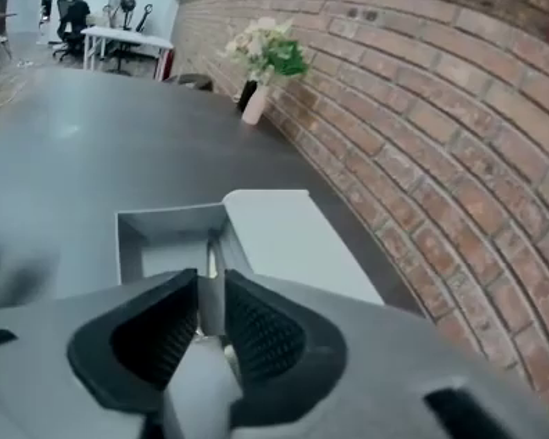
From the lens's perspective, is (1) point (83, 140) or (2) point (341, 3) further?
(2) point (341, 3)

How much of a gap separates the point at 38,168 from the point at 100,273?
20.6 centimetres

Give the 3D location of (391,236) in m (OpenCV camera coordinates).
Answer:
(0.270, 0.046, 0.494)

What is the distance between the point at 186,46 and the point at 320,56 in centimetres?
225.5

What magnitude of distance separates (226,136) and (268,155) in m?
0.123

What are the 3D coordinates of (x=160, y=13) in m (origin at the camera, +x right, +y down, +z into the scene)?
(-1.969, -3.987, 2.360)

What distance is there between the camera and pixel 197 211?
0.768 feet

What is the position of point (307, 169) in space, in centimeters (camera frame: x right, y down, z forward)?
(9.6, -13.8, 59.9)

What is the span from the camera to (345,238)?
46.8 centimetres

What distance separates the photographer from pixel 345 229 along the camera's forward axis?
1.615ft

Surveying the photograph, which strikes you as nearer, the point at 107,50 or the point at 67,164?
the point at 67,164

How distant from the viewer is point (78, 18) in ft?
4.010

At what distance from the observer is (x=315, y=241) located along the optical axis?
27.0 cm

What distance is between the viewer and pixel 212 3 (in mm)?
1145

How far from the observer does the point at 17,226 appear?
0.131 metres

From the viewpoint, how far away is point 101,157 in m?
0.259

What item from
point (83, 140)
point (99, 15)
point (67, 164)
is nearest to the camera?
point (67, 164)

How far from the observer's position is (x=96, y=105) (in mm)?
322

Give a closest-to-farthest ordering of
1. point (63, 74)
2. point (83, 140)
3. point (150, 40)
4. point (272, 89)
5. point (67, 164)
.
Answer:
point (67, 164) < point (83, 140) < point (63, 74) < point (272, 89) < point (150, 40)

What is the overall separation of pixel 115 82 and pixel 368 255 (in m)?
0.851

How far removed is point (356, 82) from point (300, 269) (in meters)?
0.527

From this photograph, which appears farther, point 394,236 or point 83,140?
point 394,236

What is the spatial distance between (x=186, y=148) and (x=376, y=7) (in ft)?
2.079
